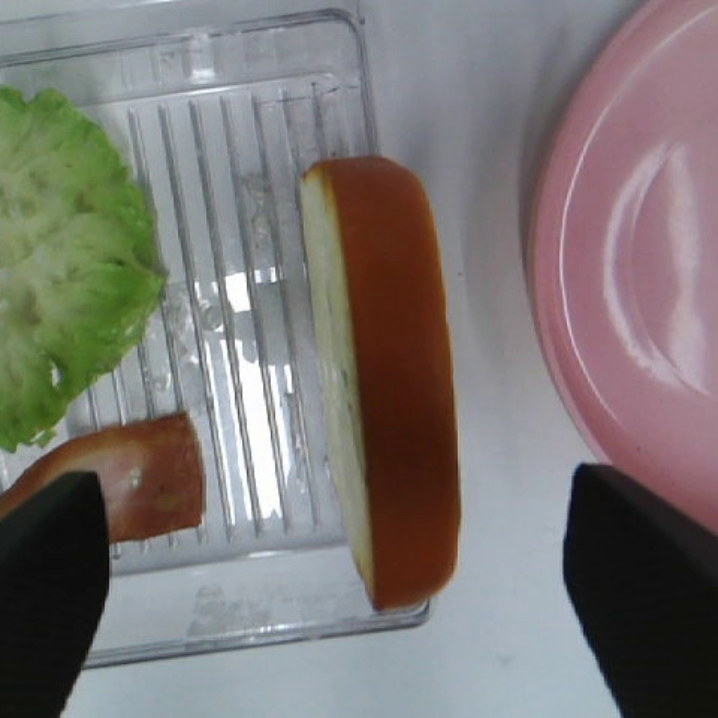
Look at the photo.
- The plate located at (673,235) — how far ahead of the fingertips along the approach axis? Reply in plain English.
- About 6.2 in along the axis.
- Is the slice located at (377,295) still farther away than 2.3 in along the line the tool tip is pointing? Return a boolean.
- false
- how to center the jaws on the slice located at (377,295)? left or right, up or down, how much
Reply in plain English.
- Shift it 0.3 in right and 1.2 in up.
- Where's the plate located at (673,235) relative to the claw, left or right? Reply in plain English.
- That's right.
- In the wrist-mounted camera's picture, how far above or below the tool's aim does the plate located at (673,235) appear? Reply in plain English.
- Move 0.3 in up.
